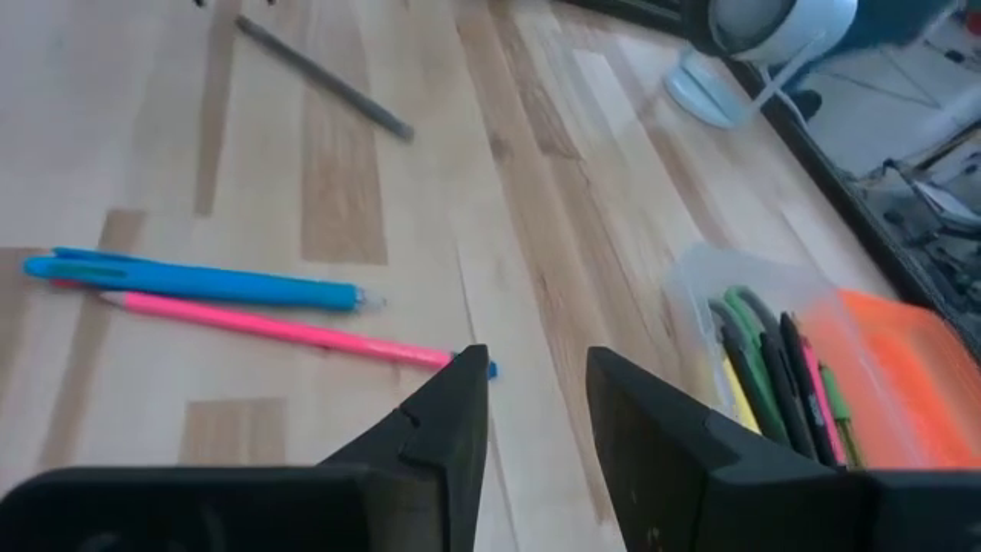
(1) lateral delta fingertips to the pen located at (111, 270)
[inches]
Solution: Left 6.8 in.
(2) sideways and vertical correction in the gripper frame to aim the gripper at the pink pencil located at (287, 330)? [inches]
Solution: Left 4.1 in; down 1.8 in.
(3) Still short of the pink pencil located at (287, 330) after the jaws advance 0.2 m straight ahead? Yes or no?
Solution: No.
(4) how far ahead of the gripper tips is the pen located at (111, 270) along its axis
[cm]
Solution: About 10.2 cm.
